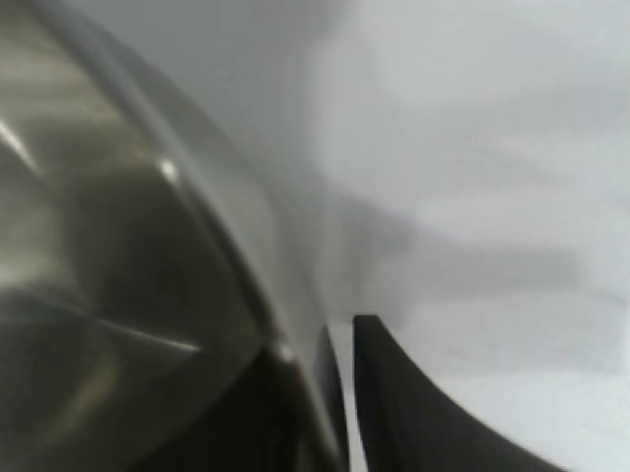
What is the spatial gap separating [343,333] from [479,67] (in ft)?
0.282

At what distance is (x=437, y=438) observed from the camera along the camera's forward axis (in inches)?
2.76

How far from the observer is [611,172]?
0.445 ft

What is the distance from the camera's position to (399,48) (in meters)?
0.145

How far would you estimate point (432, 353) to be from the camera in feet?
0.501

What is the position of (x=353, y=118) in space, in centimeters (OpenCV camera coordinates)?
(1.1, -3.2, 14.9)

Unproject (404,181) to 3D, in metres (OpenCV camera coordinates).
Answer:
(0.025, -0.013, 0.148)

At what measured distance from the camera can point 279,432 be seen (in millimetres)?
76

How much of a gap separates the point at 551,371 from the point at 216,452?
11.3cm

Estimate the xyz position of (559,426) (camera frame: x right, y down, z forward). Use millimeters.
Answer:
(69, 58, 146)

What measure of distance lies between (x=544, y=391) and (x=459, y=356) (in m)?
0.025

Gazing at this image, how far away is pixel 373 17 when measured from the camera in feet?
0.475

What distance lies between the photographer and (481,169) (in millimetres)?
143

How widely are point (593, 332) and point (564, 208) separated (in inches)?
1.40

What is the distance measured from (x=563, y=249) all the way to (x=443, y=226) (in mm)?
33

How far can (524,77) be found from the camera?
0.453 ft

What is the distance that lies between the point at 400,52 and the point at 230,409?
10.8cm

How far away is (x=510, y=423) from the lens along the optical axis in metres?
0.150
